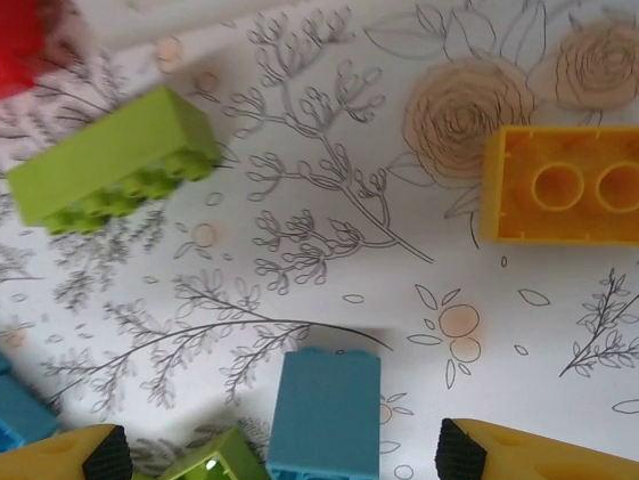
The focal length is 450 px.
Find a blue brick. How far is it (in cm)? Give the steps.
Pixel: (324, 445)
Opposite edges: (272, 432), (378, 437)
Apparent size = sqrt((378 - 272)^2 + (437 - 432)^2) = 106 px
Real size ≈ 3.1 cm
Depth = focal length * real size / apparent size = 450 * 3.1 / 106 = 13.2 cm
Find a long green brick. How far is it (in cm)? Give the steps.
Pixel: (129, 159)
Opposite edges: (21, 212), (206, 120)
Apparent size = sqrt((206 - 21)^2 + (212 - 120)^2) = 207 px
Real size ≈ 6.8 cm
Depth = focal length * real size / apparent size = 450 * 6.8 / 207 = 14.8 cm
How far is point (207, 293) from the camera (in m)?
0.166
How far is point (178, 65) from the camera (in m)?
0.161
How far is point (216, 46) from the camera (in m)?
0.158
